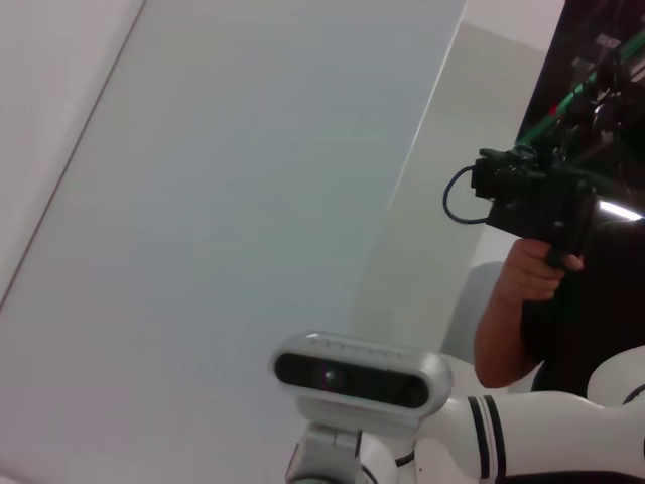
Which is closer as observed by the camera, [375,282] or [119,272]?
[119,272]

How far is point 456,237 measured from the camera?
145.0 centimetres

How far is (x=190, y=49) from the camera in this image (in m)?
0.755

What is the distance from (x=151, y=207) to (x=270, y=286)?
17.2 centimetres

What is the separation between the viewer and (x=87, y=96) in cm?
72.8

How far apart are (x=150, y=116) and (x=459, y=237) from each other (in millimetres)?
897

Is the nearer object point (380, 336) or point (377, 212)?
point (377, 212)

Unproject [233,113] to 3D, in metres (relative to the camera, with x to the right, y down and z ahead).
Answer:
(-0.101, -0.161, 0.754)

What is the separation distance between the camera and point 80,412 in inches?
28.39

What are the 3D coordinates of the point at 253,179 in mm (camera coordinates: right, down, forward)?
(-76, -79, 751)

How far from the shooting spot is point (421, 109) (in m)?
0.766

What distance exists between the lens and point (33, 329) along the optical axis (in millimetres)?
720

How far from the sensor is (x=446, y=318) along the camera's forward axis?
1438 mm

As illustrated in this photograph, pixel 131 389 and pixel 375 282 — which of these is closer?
pixel 131 389

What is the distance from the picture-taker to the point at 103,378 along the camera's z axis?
72.5 centimetres

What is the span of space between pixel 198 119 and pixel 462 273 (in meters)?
0.876

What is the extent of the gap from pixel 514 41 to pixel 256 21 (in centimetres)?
94.8

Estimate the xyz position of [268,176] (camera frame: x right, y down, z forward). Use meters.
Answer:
(-0.058, -0.083, 0.752)

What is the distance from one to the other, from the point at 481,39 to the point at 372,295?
674mm

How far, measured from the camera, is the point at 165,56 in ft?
2.469

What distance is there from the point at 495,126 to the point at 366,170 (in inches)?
33.03
